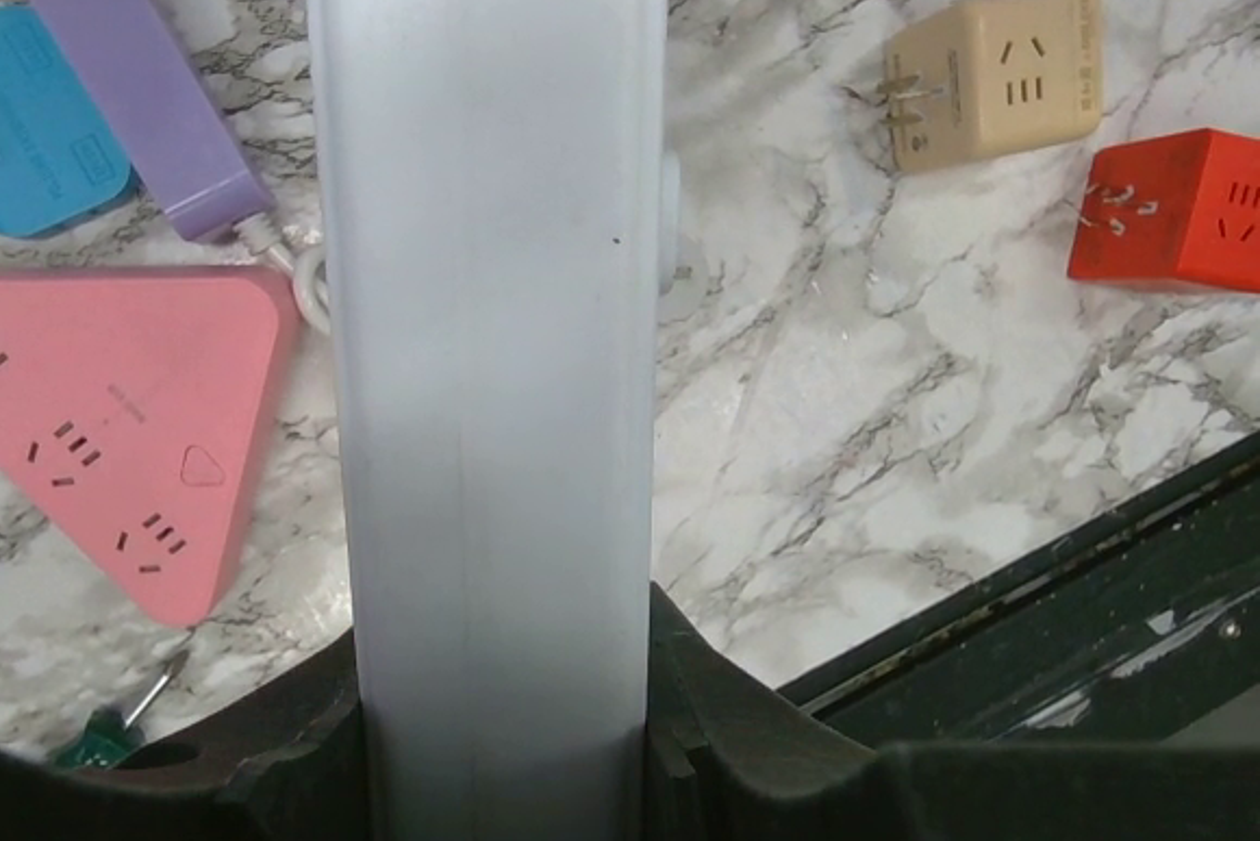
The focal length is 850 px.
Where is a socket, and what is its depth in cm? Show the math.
Position in the image: (118, 392)
Edges: (83, 271), (90, 556)
Apparent size = sqrt((90 - 83)**2 + (556 - 271)**2) = 285 px
Physical size ~ 10.0 cm
Depth = focal length * physical size / apparent size = 850 * 10.0 / 285 = 29.8 cm
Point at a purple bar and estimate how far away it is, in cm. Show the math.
Position in the image: (114, 33)
Edges: (103, 110), (188, 57)
Apparent size = sqrt((188 - 103)**2 + (110 - 57)**2) = 100 px
Physical size ~ 3.1 cm
Depth = focal length * physical size / apparent size = 850 * 3.1 / 100 = 26.4 cm
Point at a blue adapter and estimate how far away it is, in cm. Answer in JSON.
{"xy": [11, 124], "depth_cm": 28.0}
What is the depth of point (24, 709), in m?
0.340
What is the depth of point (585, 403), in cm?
7.5
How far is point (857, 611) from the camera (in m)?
0.419
